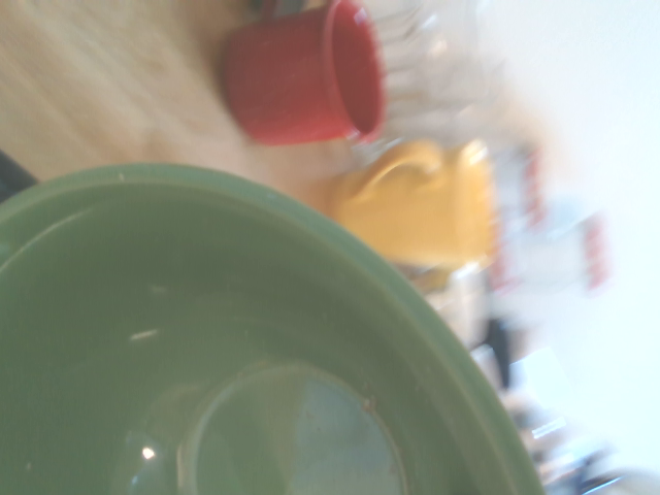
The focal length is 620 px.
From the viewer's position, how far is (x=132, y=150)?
1.015 ft

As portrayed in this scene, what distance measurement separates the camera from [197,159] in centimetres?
35.2
